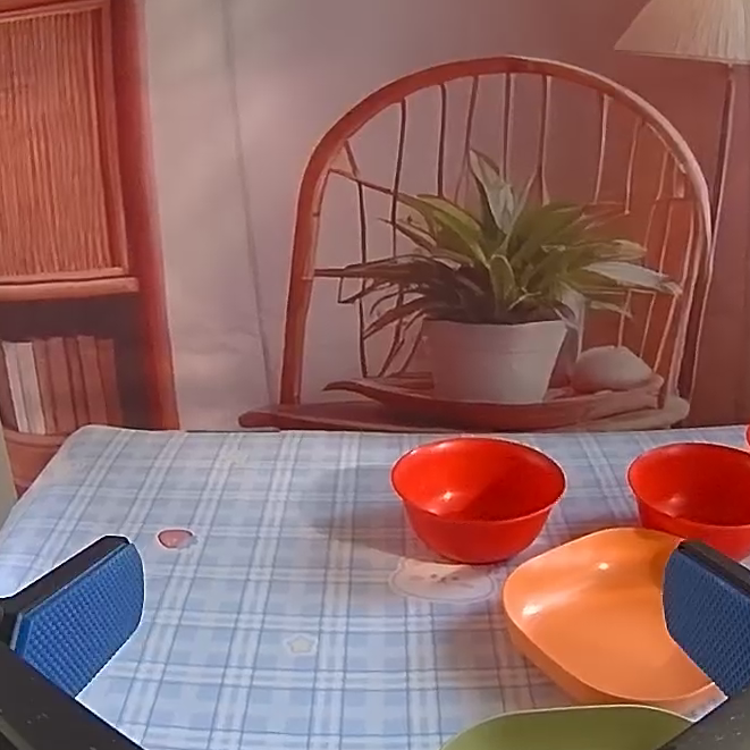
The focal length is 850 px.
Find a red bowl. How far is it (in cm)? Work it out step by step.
Location: (456, 487)
Edge pixels: (402, 500), (558, 500)
Size in pixels = 558 - 402 = 156 px
Real size ≈ 11.0 cm
Distance from the camera = focal length · real size / size in pixels = 850 · 11.0 / 156 = 59.9 cm
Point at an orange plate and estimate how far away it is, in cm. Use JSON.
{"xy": [582, 609], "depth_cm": 51.2}
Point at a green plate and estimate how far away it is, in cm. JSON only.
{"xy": [582, 748], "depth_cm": 38.0}
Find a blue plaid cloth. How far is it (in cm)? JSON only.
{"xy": [298, 646], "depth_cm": 48.9}
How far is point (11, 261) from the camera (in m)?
0.800
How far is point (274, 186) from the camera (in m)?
0.789
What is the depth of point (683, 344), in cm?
87.3
